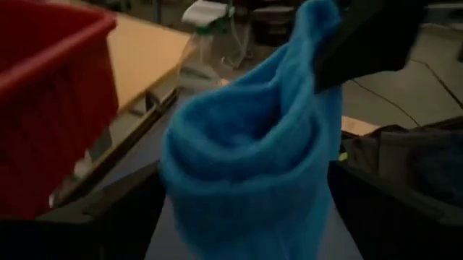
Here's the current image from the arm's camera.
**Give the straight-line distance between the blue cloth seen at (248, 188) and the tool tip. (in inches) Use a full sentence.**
The gap from the gripper tips to the blue cloth seen at (248, 188) is around 0.8 in.

